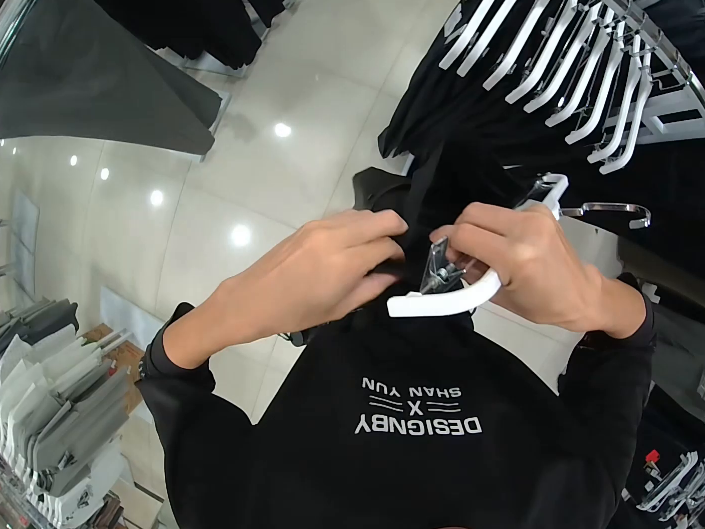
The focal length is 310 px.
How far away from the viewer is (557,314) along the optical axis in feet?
0.582

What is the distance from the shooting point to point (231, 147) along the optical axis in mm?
1438

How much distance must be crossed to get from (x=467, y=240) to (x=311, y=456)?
0.215 metres

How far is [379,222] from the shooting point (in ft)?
0.703

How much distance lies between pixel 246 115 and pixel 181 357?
1.488 m

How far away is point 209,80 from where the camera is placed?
1371 mm

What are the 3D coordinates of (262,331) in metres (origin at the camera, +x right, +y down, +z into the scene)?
(-0.069, 0.051, 0.227)

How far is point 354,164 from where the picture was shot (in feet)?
4.615

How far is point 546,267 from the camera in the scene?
0.160 meters

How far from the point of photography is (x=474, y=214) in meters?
0.203

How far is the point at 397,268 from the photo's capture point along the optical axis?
0.268 metres

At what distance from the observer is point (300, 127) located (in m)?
1.422

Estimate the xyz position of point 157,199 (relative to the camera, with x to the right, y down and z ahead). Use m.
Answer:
(-1.056, -0.352, 1.397)

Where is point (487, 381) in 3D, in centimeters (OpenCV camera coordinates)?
(14.6, 12.7, 29.4)
